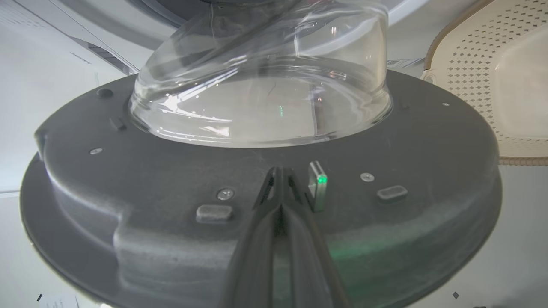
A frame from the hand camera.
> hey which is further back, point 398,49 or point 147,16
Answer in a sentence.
Comparing point 147,16 and point 398,49, the more distant object is point 398,49.
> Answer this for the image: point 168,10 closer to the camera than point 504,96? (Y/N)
Y
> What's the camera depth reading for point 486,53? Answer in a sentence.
The distance from the camera to point 486,53 is 0.285 meters.
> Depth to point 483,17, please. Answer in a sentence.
The image puts point 483,17 at a depth of 0.245 meters.
